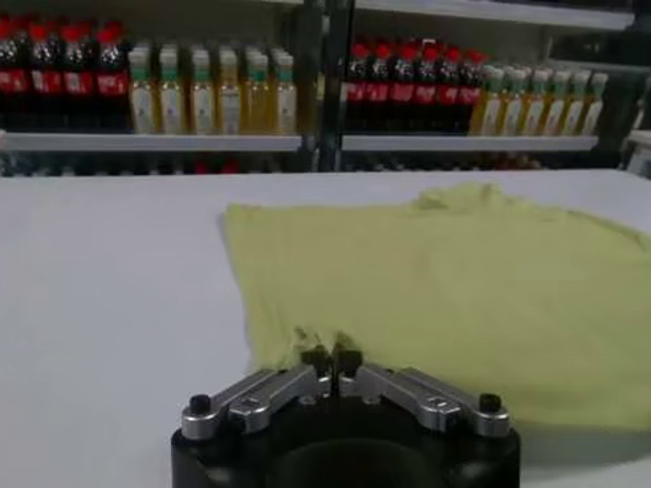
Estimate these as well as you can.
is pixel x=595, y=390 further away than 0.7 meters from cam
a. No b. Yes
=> a
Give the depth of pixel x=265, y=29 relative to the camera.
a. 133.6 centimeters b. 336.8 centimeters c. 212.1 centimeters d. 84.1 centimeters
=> a
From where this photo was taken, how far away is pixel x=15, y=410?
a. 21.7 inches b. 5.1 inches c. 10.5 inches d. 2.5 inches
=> c
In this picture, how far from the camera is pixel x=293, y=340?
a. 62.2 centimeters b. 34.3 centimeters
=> b
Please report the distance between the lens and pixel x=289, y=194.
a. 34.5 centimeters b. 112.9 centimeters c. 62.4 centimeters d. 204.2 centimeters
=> c
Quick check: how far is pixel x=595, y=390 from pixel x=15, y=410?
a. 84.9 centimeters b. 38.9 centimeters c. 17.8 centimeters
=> b
